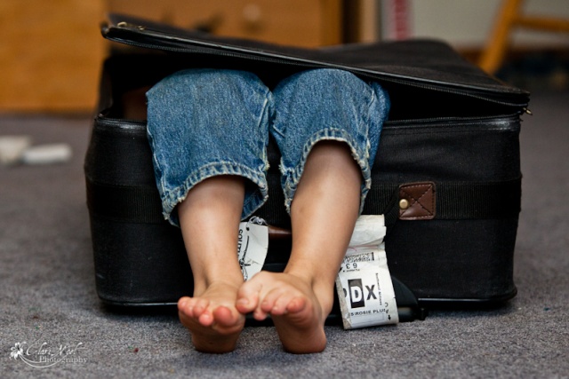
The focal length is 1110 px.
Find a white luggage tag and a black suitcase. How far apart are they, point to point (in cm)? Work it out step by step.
White luggage tag: pixel (366, 278), depth ~ 108.9 cm
Black suitcase: pixel (412, 164), depth ~ 109.7 cm
Offset across the image ~ 12.1 cm
Depth offset = 109.7 - 108.9 = 0.8 cm
Total distance = sqrt(offset across the image**2 + depth offset**2) = sqrt(12.1**2 + 0.8**2) = 12.1 cm
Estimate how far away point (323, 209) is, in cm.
104.2
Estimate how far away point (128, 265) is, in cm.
111.2
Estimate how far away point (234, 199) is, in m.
1.057
